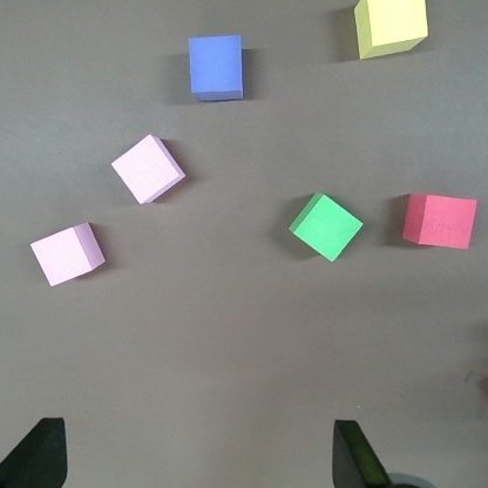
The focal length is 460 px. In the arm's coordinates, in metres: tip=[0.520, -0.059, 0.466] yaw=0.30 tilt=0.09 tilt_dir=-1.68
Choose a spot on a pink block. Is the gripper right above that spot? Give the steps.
Pink block: pixel (147, 169)
Going straight down, the gripper lands at: (232, 261)
Offset right in the image ≈ -0.099 m
Offset up in the image ≈ 0.123 m
Image right, in the arm's axes = (cos(yaw), sin(yaw)) = (cos(0.30), sin(0.30)) = (0.955, 0.296)
Image up, in the arm's axes = (-sin(yaw), cos(yaw)) = (-0.296, 0.955)
Move = offset right × image right + offset up × image up = -0.099 × (0.955, 0.296) + 0.123 × (-0.296, 0.955) = (-0.131, 0.088) m
New position = tip + move = (0.520, -0.059) + (-0.131, 0.088) = (0.389, 0.029) m
Distance to move = √((-0.131)² + 0.088²) = 0.158 m
Lined up (within 0.02 m)? 0.158 ≥ 0.02, so no
